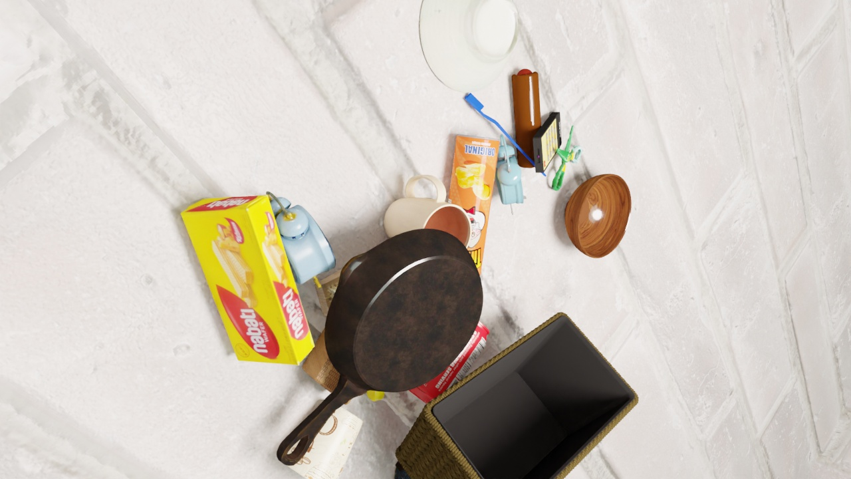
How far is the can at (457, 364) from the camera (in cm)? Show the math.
Edge pixels: (420, 399), (489, 331)
True size across the line of sight ≈ 14.8 cm
Size in pixels = √((489 − 420)² + (399 − 331)²) = 97 px
Focal length ≈ 610 px
Distance from the camera = focal length × true size ÷ size in pixels = 610 × 14.8 ÷ 97 = 93.1 cm
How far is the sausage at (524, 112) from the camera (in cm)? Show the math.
Edge pixels: (523, 69), (530, 167)
True size across the line of sight ≈ 15.3 cm
Size in pixels = √((530 − 523)² + (167 − 69)²) = 98 px
Distance from the camera = focal length × true size ÷ size in pixels = 610 × 15.3 ÷ 98 = 95.2 cm
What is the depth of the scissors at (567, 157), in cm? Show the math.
Edge pixels: (573, 125), (554, 190)
True size across the line of sight ≈ 11.2 cm
Size in pixels = √((573 − 554)² + (190 − 125)²) = 68 px
Distance from the camera = focal length × true size ÷ size in pixels = 610 × 11.2 ÷ 68 = 100.5 cm
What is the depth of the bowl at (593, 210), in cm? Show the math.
Edge pixels: (598, 175), (598, 257)
True size across the line of sight ≈ 14.5 cm
Size in pixels = 257 − 175 = 82 px
Distance from the camera = focal length × true size ÷ size in pixels = 610 × 14.5 ÷ 82 = 107.9 cm
